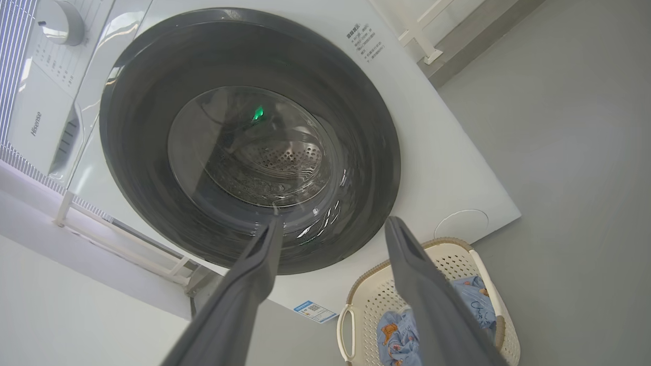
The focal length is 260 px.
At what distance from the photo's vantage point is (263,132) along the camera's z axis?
46.9cm

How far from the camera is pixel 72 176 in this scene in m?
0.477

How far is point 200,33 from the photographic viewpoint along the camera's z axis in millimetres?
322

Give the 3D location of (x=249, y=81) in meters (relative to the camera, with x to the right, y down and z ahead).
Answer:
(-0.107, -0.142, 0.374)

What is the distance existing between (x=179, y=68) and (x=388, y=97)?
290 millimetres

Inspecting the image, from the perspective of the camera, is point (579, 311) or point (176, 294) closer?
point (579, 311)

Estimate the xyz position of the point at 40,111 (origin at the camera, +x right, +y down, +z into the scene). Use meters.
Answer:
(-0.475, -0.120, 0.419)

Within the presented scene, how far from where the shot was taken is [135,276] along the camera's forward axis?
167.6 cm

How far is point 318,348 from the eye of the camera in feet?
2.363

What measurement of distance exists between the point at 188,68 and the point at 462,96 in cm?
96.5

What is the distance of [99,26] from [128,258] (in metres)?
1.962

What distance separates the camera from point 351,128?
1.294 feet

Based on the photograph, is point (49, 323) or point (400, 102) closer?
point (400, 102)

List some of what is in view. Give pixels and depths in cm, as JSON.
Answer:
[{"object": "door", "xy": [248, 140], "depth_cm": 47.7}]

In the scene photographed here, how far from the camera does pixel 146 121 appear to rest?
1.300 ft

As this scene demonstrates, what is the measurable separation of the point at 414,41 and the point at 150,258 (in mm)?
2173

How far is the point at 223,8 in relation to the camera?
311 mm

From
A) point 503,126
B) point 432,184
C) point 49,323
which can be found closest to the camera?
point 432,184
